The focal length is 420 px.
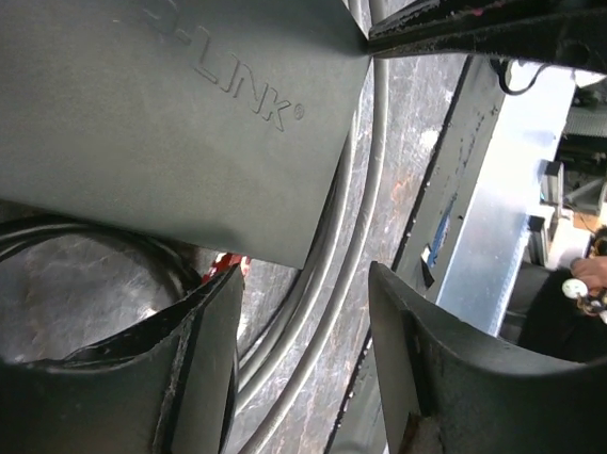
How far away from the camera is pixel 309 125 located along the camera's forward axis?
0.502 feet

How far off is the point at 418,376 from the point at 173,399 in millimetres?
47

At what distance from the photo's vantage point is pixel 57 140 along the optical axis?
86mm

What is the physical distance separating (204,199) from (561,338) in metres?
0.918

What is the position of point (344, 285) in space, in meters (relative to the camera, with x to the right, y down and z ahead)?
(0.019, 0.028, 0.200)

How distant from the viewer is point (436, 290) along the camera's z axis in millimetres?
401

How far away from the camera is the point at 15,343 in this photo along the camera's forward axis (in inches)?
4.55

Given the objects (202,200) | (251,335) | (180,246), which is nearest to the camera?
(202,200)

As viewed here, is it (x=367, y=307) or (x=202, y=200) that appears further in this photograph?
(x=367, y=307)

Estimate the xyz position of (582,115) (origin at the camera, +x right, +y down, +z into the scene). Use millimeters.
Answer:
(2572, -1027, 3776)

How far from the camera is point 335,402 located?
292mm

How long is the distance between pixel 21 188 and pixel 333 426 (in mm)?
276

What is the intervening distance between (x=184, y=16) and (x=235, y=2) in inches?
0.71

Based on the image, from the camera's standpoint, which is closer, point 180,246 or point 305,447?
point 180,246

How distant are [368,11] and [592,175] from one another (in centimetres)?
542.4

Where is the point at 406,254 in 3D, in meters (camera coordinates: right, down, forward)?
(0.082, 0.021, 0.330)

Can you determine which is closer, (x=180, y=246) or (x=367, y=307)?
(x=180, y=246)

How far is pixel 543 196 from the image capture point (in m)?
0.845

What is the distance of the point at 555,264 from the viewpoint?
926mm

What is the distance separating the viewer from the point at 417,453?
0.084 metres

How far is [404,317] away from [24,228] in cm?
9.4

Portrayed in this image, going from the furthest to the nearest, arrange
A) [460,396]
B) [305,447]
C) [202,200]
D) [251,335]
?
1. [305,447]
2. [251,335]
3. [202,200]
4. [460,396]

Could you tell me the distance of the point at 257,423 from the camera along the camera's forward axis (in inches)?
8.72
